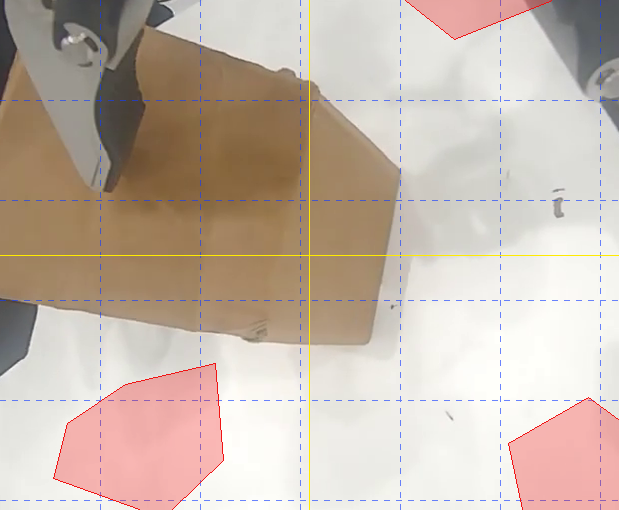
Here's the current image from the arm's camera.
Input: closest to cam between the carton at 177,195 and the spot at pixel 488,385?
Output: Looks like the carton at 177,195.
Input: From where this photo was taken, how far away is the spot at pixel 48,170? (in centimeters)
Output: Somewhere near 12.8 cm.
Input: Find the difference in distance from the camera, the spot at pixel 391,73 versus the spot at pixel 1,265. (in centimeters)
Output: It's 9.9 cm deeper.
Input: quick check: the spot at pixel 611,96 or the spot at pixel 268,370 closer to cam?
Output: The spot at pixel 611,96 is nearer the lens.
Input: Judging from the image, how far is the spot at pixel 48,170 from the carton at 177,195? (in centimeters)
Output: Best guess: 3.5 cm.
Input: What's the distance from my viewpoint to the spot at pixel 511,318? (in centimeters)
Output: The depth is 17.8 cm.
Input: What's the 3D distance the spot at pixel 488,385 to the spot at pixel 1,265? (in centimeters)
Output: Best guess: 16.1 cm.
